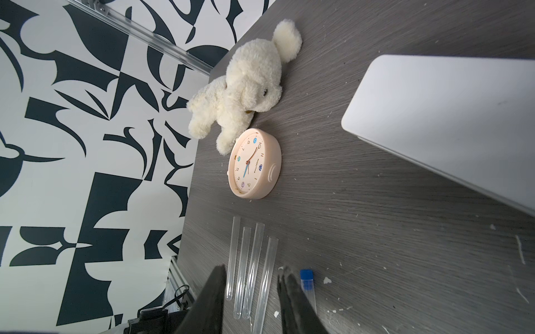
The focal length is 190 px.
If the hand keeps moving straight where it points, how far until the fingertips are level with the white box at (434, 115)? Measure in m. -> Roughly 0.071 m ahead of the tips.
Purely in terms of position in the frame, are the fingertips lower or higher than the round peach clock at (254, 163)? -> The fingertips are lower in the frame.
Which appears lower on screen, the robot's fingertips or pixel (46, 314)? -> In the 2D image, pixel (46, 314) appears lower than the robot's fingertips.
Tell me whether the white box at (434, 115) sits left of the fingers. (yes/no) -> no
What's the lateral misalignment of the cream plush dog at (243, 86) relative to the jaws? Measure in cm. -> Around 2.7 cm left.
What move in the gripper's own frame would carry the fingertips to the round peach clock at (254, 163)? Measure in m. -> Shift 0.009 m left, 0.053 m down and 0.237 m forward.
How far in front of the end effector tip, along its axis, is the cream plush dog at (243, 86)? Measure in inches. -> Around 10.3 in forward.
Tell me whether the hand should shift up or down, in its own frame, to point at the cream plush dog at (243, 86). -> In gripper coordinates, the vertical direction toward the cream plush dog at (243, 86) is up.
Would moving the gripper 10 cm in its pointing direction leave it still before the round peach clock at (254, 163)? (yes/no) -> yes
